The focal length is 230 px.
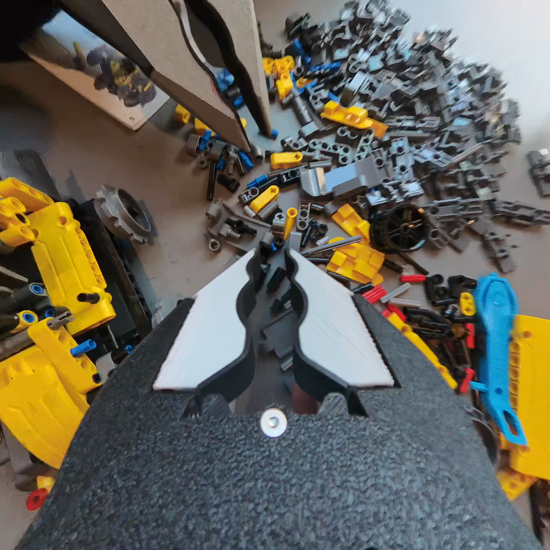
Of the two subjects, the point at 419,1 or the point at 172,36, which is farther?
the point at 419,1

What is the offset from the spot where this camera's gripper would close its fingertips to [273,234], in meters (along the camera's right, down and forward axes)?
(0.000, -0.014, 0.009)

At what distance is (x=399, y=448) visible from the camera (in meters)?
0.048

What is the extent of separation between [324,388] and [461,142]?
0.207 m

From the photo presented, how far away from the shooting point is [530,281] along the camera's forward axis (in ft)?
0.540

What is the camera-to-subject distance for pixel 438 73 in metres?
0.178

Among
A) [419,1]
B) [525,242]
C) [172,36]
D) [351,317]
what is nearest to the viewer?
[351,317]

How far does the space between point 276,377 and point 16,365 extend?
0.421ft

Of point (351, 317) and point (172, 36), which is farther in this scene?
point (172, 36)

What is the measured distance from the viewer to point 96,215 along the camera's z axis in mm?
145

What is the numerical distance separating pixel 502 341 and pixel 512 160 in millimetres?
143

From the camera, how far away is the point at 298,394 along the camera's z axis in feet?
0.481

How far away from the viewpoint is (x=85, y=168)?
175 millimetres

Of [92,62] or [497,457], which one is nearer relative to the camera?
[497,457]

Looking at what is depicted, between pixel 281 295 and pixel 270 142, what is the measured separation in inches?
4.72

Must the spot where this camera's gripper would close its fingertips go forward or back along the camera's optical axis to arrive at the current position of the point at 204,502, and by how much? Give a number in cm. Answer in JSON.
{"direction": "back", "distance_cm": 11.2}

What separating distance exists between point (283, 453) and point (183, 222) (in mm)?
159

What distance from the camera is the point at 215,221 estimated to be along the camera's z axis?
0.160 meters

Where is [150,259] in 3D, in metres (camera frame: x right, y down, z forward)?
(-0.089, -0.011, 0.164)

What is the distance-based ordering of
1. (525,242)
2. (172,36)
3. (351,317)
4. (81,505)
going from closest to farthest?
1. (81,505)
2. (351,317)
3. (172,36)
4. (525,242)

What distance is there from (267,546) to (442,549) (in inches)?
1.09

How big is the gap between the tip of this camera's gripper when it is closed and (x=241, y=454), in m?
0.118

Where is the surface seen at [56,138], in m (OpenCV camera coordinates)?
(-0.169, -0.106, 0.179)

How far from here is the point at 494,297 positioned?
0.153 meters

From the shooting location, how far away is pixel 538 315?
0.160m

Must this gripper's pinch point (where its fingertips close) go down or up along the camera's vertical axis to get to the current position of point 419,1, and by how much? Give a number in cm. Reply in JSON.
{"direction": "up", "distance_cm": 23.2}

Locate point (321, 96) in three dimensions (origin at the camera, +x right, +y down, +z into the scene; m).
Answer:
(0.037, -0.140, 0.181)
